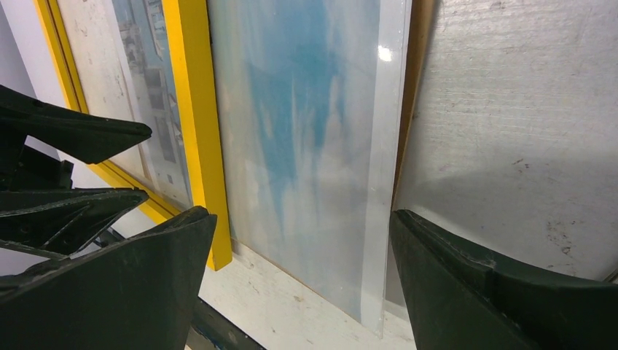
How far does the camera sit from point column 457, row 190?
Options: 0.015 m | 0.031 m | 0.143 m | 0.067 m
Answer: 0.143 m
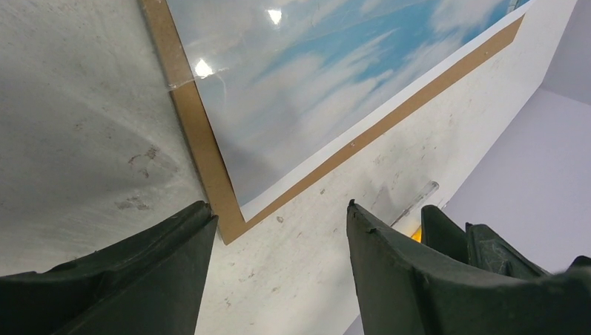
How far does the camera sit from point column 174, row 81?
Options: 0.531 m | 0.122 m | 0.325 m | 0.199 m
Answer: 0.122 m
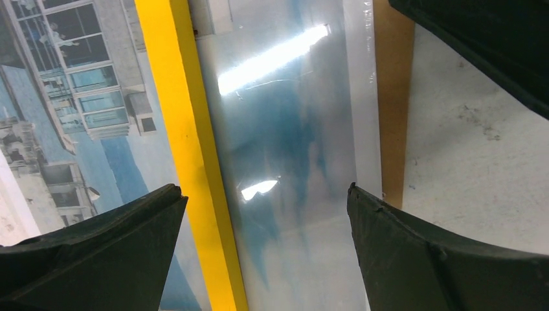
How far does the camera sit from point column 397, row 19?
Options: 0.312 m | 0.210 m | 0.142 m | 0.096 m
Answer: 0.142 m
